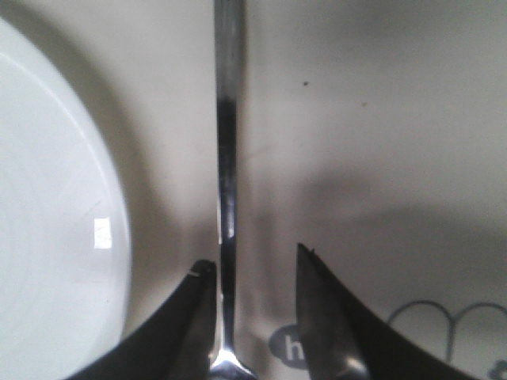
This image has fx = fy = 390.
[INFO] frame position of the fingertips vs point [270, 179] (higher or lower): Lower
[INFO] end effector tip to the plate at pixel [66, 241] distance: 78 mm
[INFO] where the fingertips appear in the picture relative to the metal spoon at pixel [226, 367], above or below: Above
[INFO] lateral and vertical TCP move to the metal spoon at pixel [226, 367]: Left 13 mm; down 48 mm
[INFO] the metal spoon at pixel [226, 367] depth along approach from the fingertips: 17 mm
